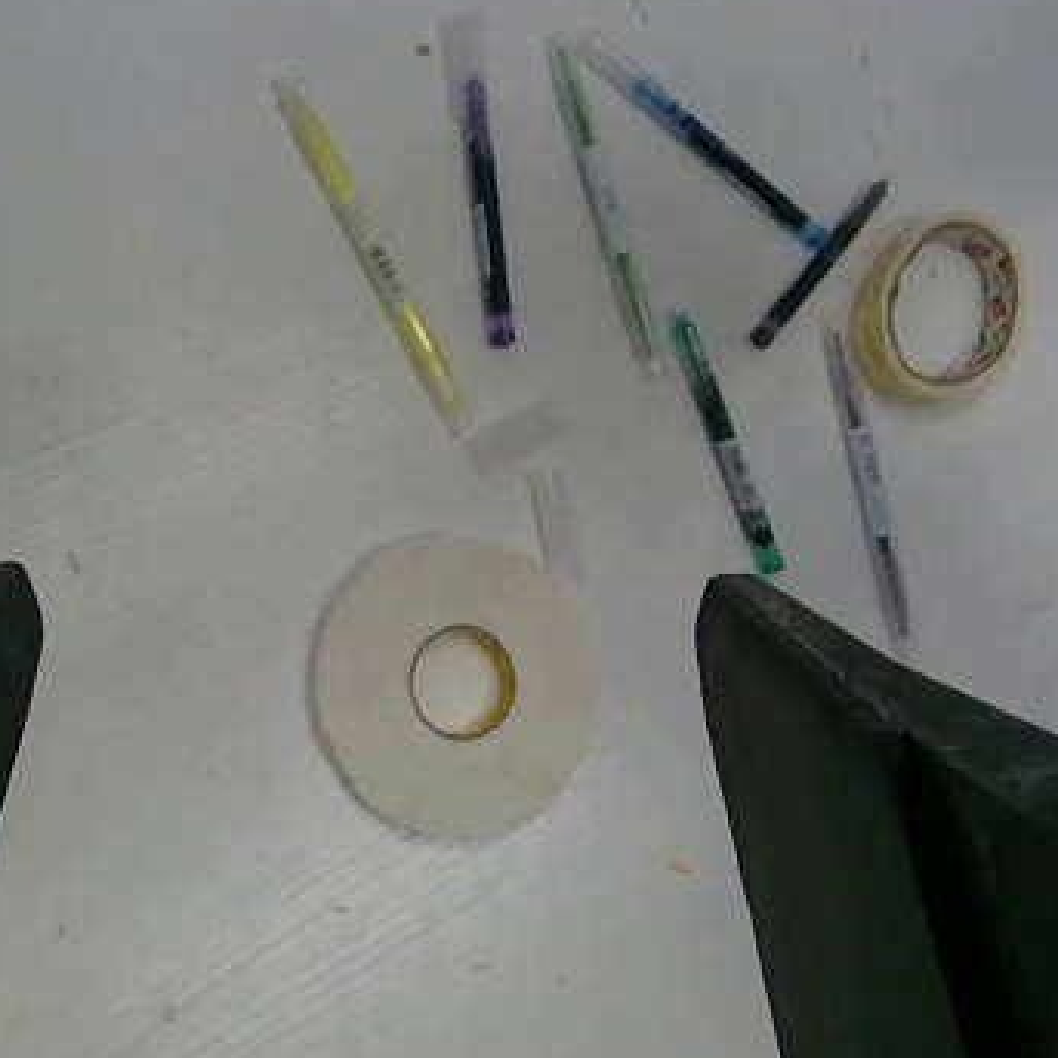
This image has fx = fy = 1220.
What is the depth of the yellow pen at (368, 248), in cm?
48.1
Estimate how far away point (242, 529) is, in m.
0.436
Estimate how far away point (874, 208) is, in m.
0.569
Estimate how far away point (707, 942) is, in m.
0.469
